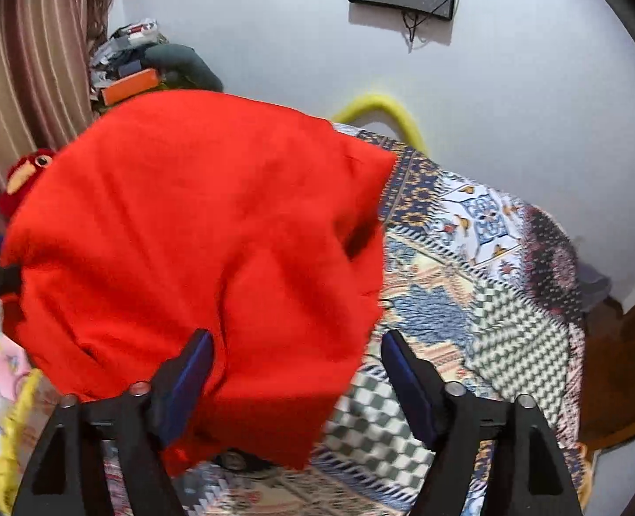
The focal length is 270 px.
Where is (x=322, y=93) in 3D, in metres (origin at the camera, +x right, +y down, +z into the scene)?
(0.035, -0.727, 1.038)

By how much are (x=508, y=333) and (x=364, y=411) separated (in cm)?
25.2

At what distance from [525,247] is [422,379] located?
1.515 feet

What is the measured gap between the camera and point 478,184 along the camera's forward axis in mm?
417

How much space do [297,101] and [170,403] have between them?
129.3cm

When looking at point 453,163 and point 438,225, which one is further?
point 453,163

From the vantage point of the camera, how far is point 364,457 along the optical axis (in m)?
0.18

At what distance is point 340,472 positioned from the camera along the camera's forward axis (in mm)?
175

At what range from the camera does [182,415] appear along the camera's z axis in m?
0.07

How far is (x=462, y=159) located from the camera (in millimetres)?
1011

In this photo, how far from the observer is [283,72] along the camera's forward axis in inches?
39.79

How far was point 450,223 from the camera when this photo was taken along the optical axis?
1.244 feet

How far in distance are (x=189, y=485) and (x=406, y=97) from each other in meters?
1.25

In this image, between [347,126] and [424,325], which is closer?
[424,325]

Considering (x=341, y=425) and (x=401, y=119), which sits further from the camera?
(x=401, y=119)

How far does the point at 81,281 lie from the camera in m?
0.09

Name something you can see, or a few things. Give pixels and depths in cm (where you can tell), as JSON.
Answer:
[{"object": "patchwork bedspread", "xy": [502, 304], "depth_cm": 33.5}, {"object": "red garment", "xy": [199, 238]}]

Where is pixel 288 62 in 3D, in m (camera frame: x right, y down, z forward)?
(-0.108, -0.871, 0.964)
